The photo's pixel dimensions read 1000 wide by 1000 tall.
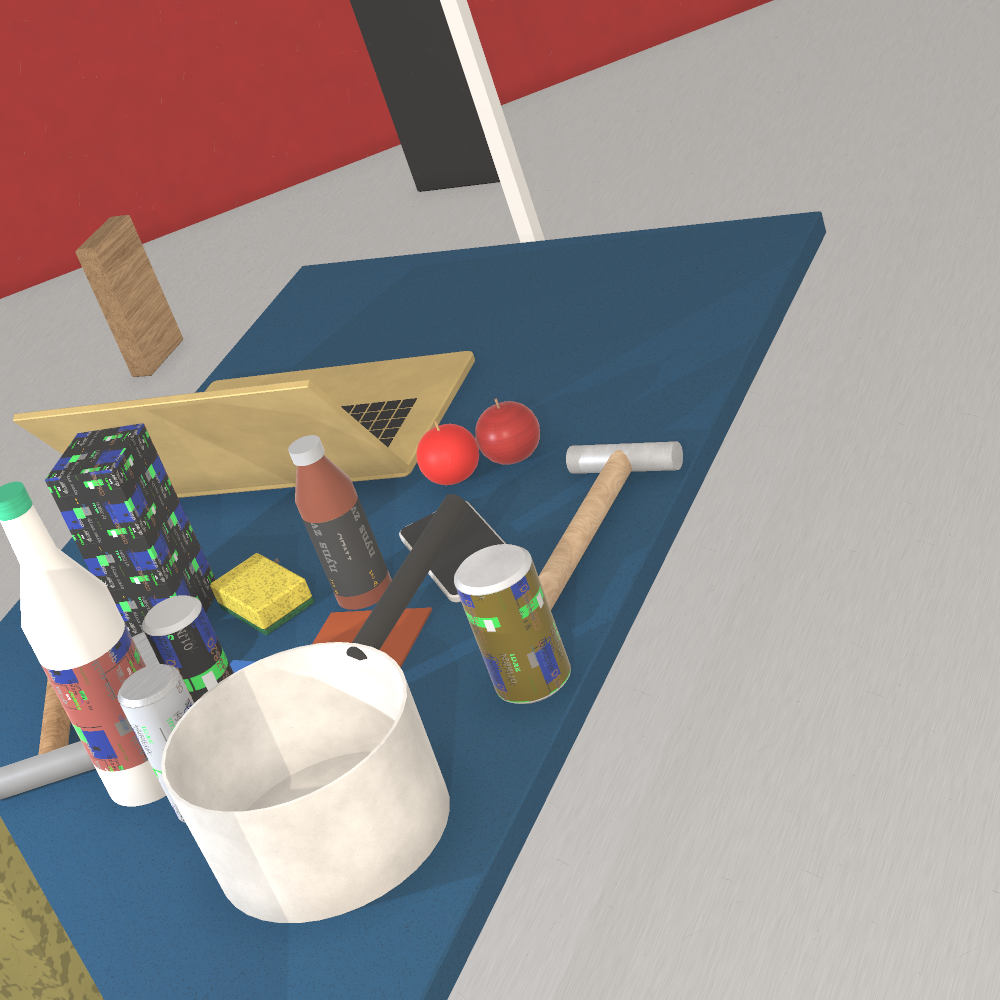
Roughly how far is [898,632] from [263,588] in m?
1.396

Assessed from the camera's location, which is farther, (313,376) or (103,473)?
(313,376)

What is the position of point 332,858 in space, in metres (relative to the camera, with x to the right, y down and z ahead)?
(-0.124, 0.266, 1.547)

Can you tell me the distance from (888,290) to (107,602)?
2.531 meters

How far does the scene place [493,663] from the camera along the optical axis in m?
1.707

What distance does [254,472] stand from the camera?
2.132 metres

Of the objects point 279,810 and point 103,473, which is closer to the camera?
point 279,810

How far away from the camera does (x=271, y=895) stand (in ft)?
5.152

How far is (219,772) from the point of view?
168.5cm

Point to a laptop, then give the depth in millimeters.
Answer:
(276, 415), 1992 millimeters

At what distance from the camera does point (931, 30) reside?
16.194 feet

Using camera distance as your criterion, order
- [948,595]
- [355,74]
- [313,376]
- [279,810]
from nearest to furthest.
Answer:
[279,810] < [313,376] < [948,595] < [355,74]

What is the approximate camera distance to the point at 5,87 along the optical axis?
5080 mm

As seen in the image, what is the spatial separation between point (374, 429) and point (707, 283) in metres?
0.397

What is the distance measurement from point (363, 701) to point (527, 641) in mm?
142

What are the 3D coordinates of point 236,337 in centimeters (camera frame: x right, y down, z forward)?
(-59.1, -36.4, 467.9)

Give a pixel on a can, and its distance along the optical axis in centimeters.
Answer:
(512, 623), 167.7 centimeters

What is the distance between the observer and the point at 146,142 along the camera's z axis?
5.221 metres

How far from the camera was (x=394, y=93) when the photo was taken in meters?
4.918
